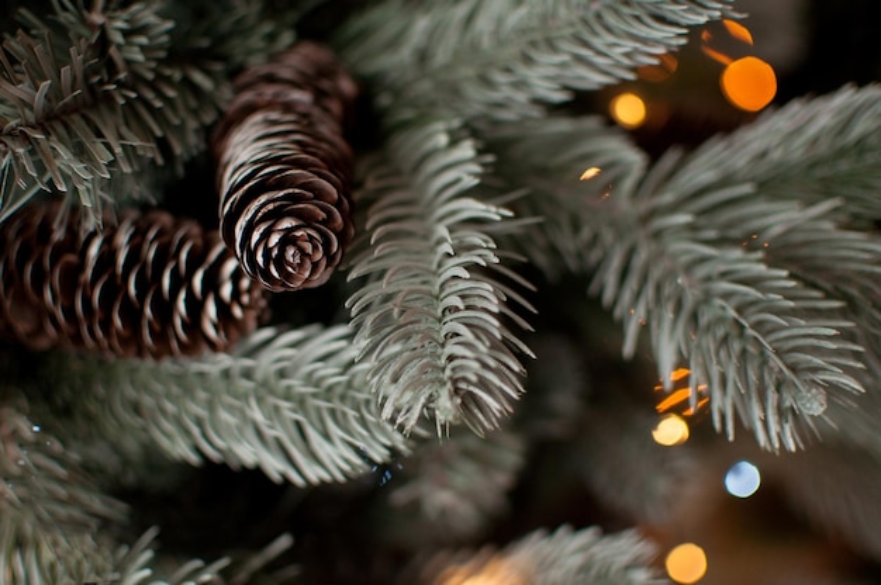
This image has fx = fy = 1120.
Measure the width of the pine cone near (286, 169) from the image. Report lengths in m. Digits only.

0.037

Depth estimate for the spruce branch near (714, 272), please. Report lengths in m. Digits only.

0.329

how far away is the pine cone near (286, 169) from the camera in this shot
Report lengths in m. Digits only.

0.306

